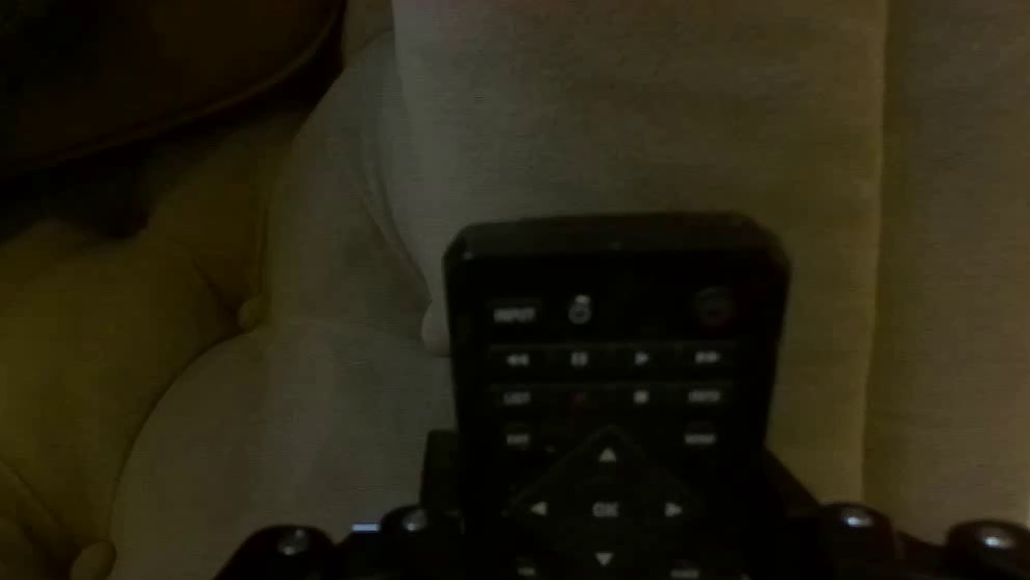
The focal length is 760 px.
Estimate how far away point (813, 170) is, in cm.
15.1
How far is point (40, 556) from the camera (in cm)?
29.6
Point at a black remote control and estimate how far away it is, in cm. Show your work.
Location: (618, 309)
Edges: (458, 432), (766, 423)
Size in the image = √((766 − 458)² + (432 − 423)²) = 308 px
Real size ≈ 5.4 cm
Distance from the camera = focal length × real size ÷ size in the image = 760 × 5.4 ÷ 308 = 13.3 cm
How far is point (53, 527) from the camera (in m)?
0.305
